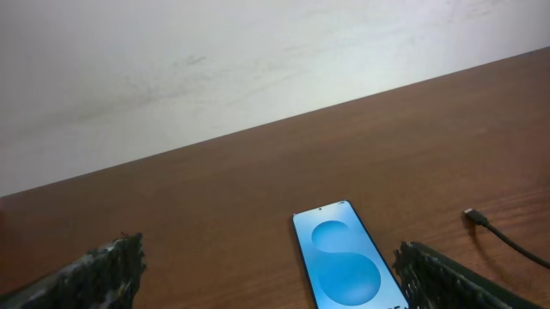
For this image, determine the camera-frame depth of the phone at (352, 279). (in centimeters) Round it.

Roughly 26 cm from the viewpoint.

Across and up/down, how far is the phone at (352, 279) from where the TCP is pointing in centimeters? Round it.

I'd say 7 cm right and 15 cm down.

